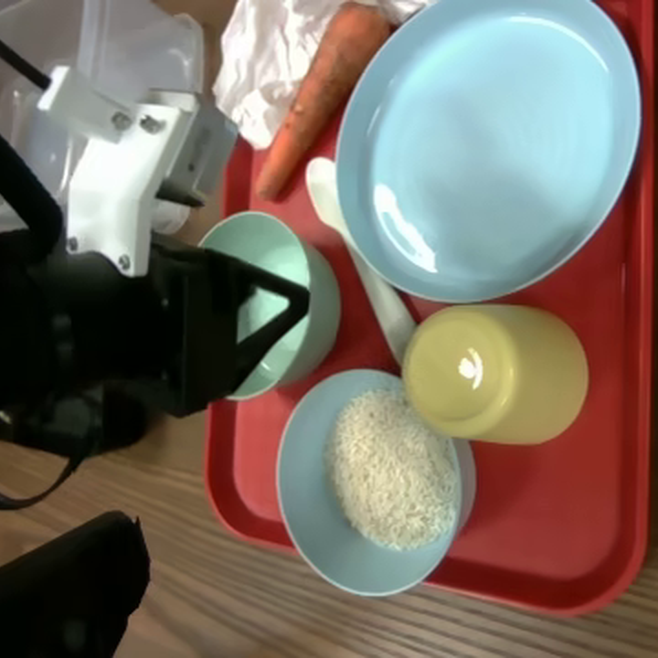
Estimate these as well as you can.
(1) Quick one, camera's view: which side of the white tissue is closer to the gripper, right or left?
Solution: right
(2) Would the yellow cup have to move rightward in the image to sit directly above or below the white tissue?
Solution: no
(3) For someone being photographed and looking back at this camera, is the red tray at (552, 541) on their right or left?
Solution: left
(4) After a vertical flip of this frame, where would the yellow cup appear: left or right?
Solution: right
(5) If the red tray at (552, 541) were pushed a little toward the right edge of the frame, would it get farther from the centre?
Solution: yes
